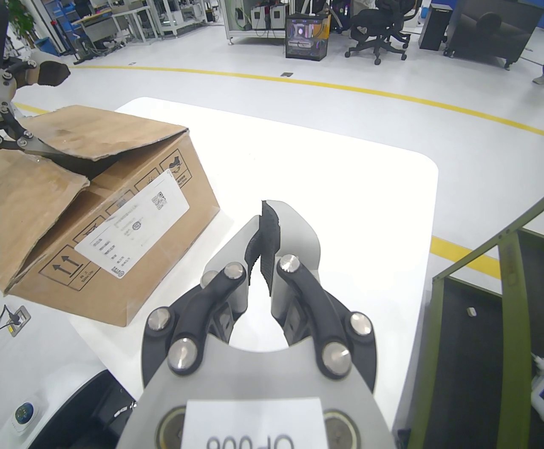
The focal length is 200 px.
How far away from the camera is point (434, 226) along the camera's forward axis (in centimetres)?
97.1

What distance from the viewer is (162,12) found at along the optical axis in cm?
358.5

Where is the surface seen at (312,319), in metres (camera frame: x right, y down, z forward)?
(0.017, 0.034, 0.068)

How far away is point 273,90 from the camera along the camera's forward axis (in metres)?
1.96

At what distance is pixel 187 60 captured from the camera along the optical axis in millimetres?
2803

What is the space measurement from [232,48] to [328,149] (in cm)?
344.5

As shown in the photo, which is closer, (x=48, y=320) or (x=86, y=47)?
(x=48, y=320)

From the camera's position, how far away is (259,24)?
2.63 meters

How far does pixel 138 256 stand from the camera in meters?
0.26

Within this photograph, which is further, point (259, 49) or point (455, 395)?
point (259, 49)

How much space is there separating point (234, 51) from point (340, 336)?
367.7 centimetres

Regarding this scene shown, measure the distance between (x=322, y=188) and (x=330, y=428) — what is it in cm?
37.7

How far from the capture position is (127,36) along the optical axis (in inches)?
155.73

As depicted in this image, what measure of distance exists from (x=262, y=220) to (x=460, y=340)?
2.938 feet

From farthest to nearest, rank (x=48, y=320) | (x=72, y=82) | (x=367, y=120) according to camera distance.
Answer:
(x=72, y=82)
(x=367, y=120)
(x=48, y=320)

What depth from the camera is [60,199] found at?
182mm

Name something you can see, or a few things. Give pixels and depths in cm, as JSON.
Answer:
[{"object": "white label", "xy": [131, 216], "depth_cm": 23.3}]

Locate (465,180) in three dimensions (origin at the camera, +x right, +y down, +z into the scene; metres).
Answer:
(1.199, -0.235, 1.106)
